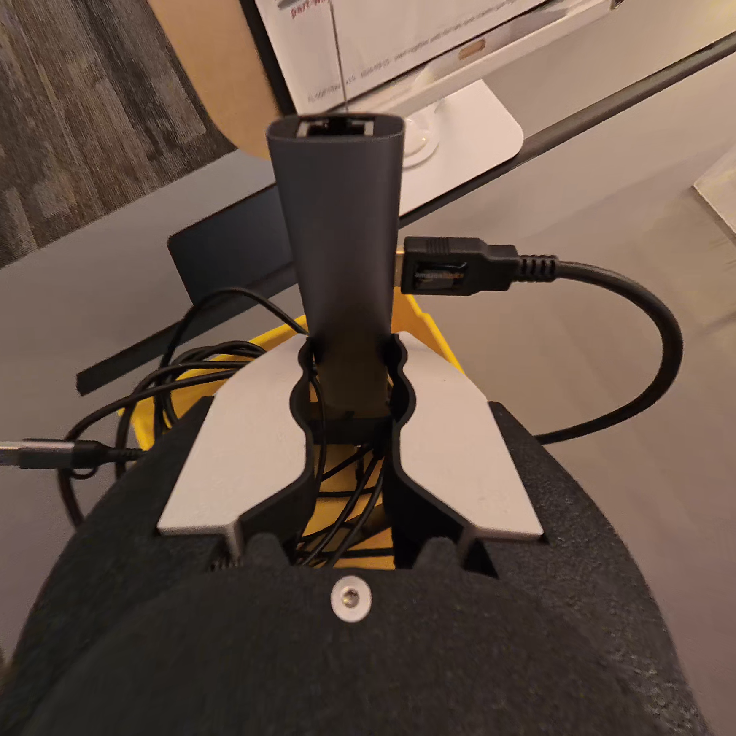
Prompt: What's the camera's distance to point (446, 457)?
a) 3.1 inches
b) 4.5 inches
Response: a

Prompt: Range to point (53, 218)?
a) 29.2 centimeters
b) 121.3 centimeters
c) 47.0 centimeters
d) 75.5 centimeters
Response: b

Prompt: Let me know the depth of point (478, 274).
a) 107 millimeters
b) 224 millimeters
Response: a

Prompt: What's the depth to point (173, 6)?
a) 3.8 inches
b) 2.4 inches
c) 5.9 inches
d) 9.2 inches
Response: c

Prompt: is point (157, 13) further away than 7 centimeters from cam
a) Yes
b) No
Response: a

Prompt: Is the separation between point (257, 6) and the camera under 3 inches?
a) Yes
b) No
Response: b

